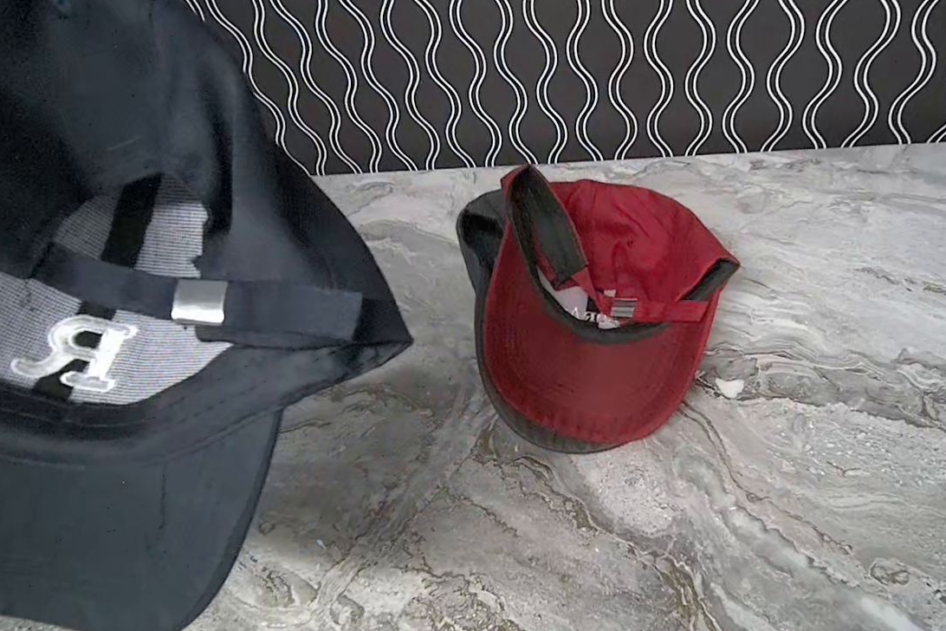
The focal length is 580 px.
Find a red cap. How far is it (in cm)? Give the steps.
Location: (611, 271)
Edge pixels: (576, 451), (628, 186)
Size in the image = √((628 − 576)² + (451 − 186)²) = 270 px
Actual size ≈ 23.5 cm
Distance = focal length × actual size ÷ size in the image = 580 × 23.5 ÷ 270 = 50.5 cm
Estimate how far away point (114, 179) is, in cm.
23.1
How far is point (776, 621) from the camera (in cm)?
34.9
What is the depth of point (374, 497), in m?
0.453
